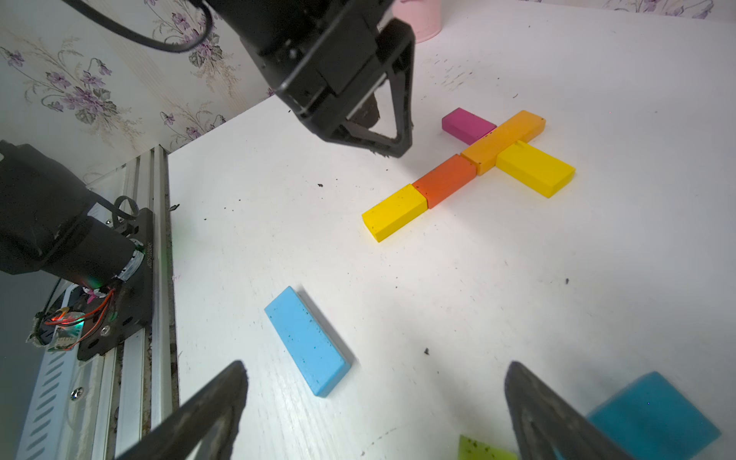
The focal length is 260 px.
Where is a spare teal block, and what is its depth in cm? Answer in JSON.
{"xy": [653, 414], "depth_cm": 13.4}
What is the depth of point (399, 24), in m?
0.138
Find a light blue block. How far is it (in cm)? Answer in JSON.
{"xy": [307, 341], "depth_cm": 20.0}
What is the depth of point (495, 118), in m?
0.315
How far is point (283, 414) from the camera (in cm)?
18.9
